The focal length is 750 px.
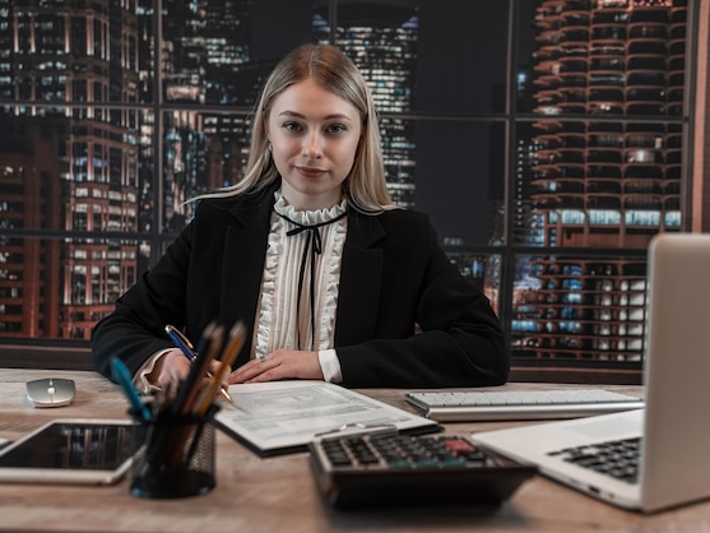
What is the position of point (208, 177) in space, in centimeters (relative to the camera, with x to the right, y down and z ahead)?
(-81, -49, 416)

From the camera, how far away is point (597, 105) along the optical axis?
4.06m

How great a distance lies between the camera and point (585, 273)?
407 cm

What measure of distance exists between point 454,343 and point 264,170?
670 mm

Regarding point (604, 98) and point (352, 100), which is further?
point (604, 98)

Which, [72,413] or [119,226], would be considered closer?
[72,413]

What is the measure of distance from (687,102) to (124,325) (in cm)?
353

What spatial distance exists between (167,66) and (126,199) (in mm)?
756

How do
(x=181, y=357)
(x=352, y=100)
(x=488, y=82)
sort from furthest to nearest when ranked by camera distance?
(x=488, y=82)
(x=352, y=100)
(x=181, y=357)

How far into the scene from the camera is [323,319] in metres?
1.63

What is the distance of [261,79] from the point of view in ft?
13.5

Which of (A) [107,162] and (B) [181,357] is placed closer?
(B) [181,357]

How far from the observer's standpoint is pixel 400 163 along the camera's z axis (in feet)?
13.5

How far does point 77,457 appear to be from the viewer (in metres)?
0.75

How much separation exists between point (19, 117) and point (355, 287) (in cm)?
325

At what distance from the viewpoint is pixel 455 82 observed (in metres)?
4.06

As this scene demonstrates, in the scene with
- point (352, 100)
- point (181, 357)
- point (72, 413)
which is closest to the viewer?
point (72, 413)

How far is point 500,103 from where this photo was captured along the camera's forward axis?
4037 millimetres

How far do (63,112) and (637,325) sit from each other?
3356 millimetres

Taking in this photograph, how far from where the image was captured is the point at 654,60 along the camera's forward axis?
13.3ft

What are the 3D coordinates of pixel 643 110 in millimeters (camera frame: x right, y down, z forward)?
(1560, -845, 4043)

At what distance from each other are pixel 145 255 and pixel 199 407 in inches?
142

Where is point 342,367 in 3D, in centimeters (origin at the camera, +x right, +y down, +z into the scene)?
(-2, 17, 128)
